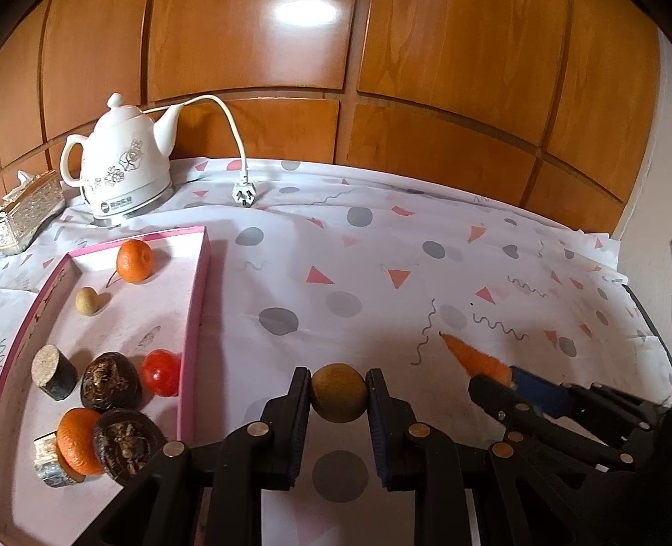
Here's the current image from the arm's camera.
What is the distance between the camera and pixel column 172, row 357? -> 14.0 cm.
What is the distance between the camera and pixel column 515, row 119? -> 37.5 cm.
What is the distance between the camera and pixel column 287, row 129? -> 42.2 cm.
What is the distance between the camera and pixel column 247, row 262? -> 25.1 cm.
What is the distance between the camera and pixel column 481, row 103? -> 36.8 cm.
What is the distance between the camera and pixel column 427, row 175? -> 46.3 cm.
